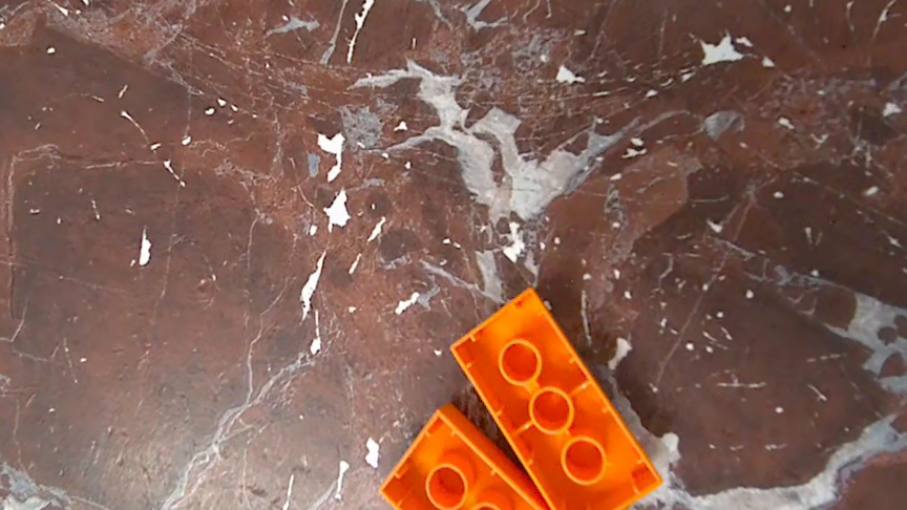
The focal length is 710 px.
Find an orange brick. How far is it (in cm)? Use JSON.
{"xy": [569, 434], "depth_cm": 21.9}
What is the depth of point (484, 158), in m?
0.254
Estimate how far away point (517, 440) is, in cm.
22.0
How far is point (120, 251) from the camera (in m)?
0.290
